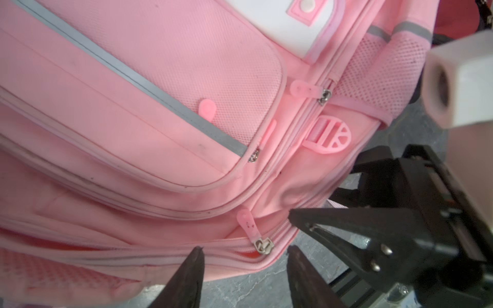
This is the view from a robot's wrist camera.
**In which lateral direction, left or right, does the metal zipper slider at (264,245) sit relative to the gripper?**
right

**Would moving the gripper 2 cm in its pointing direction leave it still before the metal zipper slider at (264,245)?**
yes

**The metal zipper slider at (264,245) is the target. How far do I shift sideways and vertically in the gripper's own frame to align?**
right 1.6 cm / down 4.0 cm

